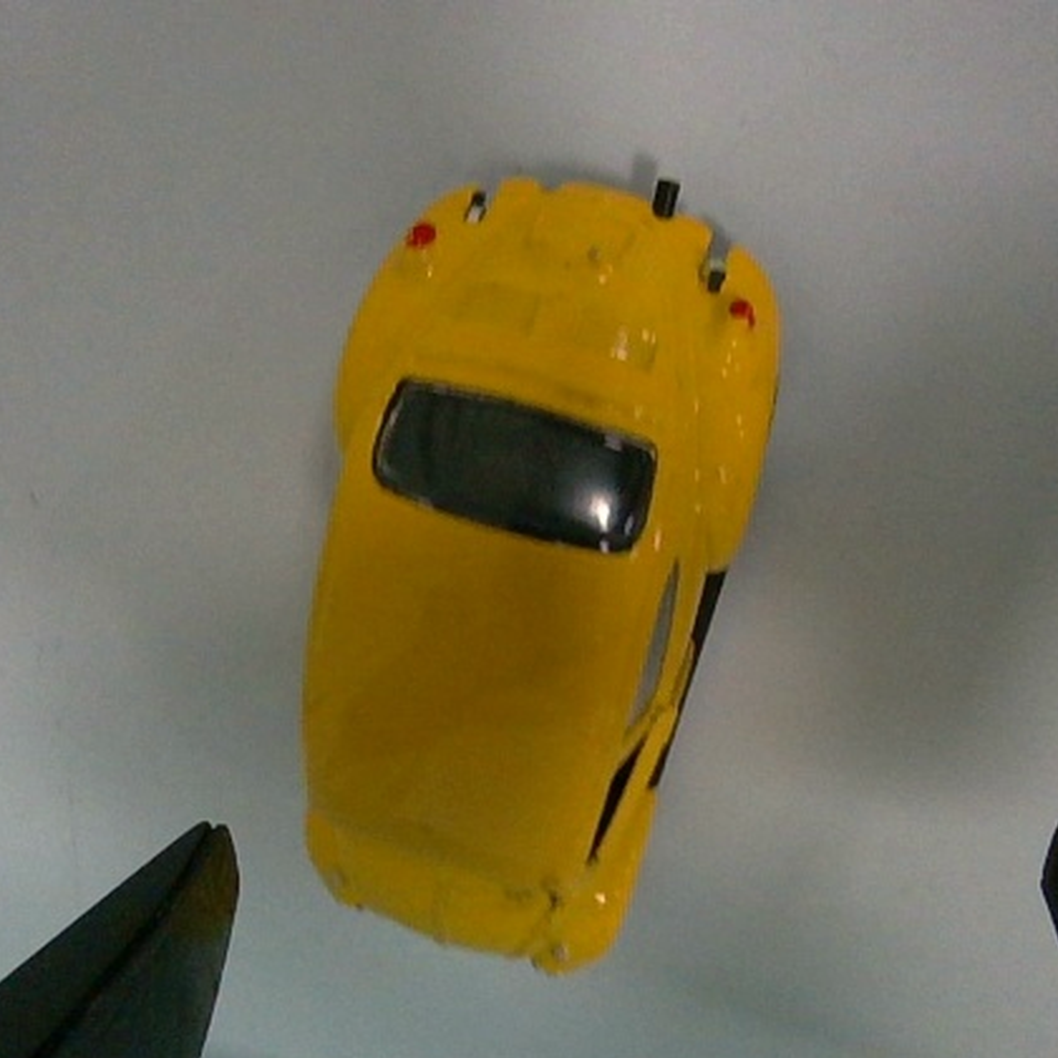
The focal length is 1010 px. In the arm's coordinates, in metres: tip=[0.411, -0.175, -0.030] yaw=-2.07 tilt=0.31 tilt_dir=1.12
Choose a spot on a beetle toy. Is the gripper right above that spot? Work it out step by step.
Beetle toy: at (522, 580)
Where the gripper would land: (621, 830)
Offset right in the image ~ -0.010 m
Offset up in the image ~ 0.027 m
Image right, in the arm's axes = (cos(yaw), sin(yaw)) = (cos(-2.07), sin(-2.07)) = (-0.479, -0.878)
Image up, in the arm's axes = (-sin(yaw), cos(yaw)) = (0.878, -0.479)
Move = offset right * image right + offset up * image up = -0.010 * (-0.479, -0.878) + 0.027 * (0.878, -0.479) = (0.028, -0.004) m
New position = tip + move = (0.411, -0.175) + (0.028, -0.004) = (0.439, -0.179) m
Length of the move = sqrt(0.028**2 + (-0.004)**2) = 0.028 m
Lined up (within 0.02 m)? 0.028 >= 0.02, so no
